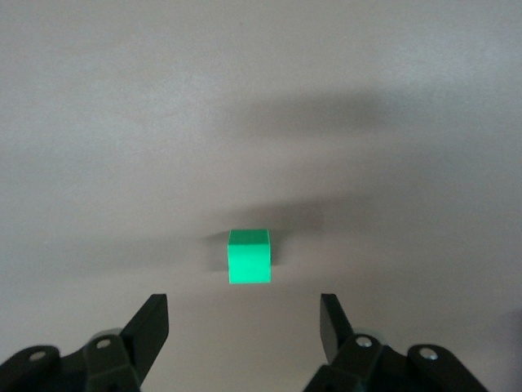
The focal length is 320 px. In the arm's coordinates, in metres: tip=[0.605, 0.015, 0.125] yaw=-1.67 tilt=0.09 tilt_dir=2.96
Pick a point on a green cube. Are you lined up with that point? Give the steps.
Green cube: pixel (249, 256)
Where the gripper would land: (251, 257)
Gap right in the image ~ -0.001 m
Gap up in the image ~ 0.002 m
Image right, in the arm's axes = (cos(yaw), sin(yaw)) = (cos(-1.67), sin(-1.67)) = (-0.099, -0.995)
Image up, in the arm's axes = (-sin(yaw), cos(yaw)) = (0.995, -0.099)
Move = gap right * image right + gap up * image up = -0.001 * (-0.099, -0.995) + 0.002 * (0.995, -0.099) = (0.002, 0.001) m
Target = tip + move = (0.605, 0.015) + (0.002, 0.001) = (0.607, 0.016) m
Length of the move = sqrt(0.002**2 + 0.001**2) = 0.002 m
Lined up (within 0.02 m)? 0.002 < 0.02, so yes
